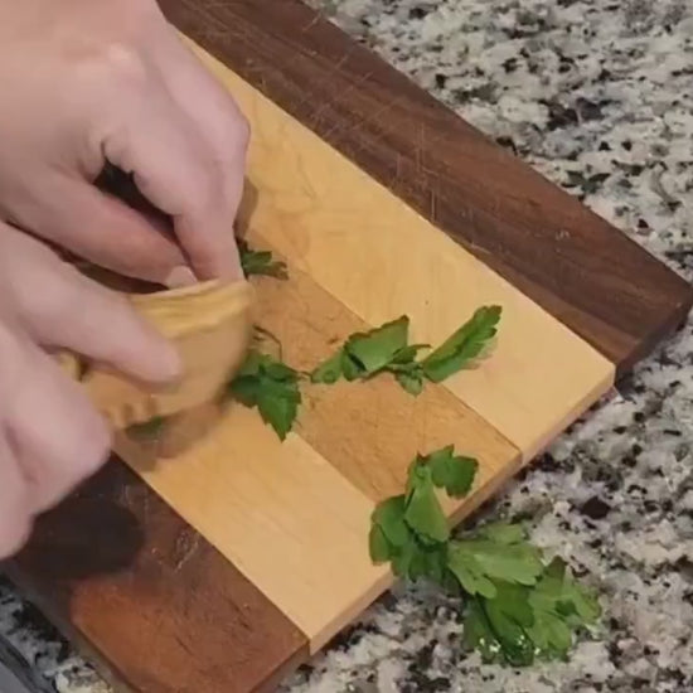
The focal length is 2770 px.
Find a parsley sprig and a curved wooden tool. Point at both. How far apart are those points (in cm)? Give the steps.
Parsley sprig: at (480, 567), depth ≈ 92.7 cm
Curved wooden tool: at (197, 342), depth ≈ 91.3 cm
Offset across the image ≈ 12.1 cm
Depth offset = 92.7 − 91.3 = 1.4 cm
Straight-line distance = √(offset across the image² + depth offset²) = √(12.1² + 1.4²) = 12.2 cm
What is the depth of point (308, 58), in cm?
106.3
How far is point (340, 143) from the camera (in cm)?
104.0
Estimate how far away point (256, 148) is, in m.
1.037
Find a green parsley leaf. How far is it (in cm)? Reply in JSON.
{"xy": [560, 610], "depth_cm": 92.1}
